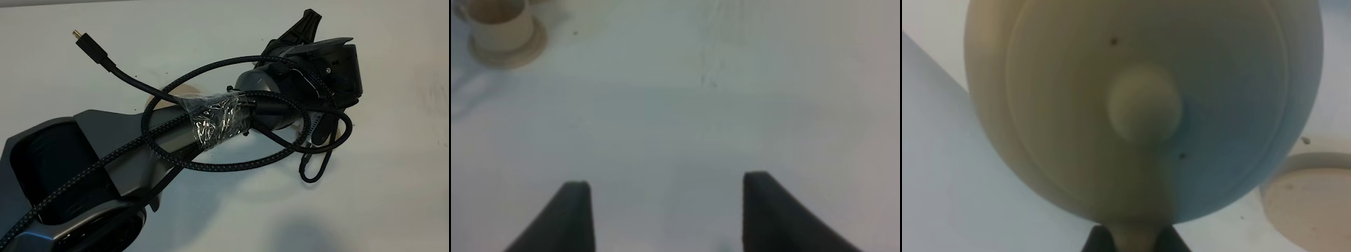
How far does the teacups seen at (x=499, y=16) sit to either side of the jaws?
Close to 131 mm to the left.

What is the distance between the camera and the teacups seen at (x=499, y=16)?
466 mm or so.

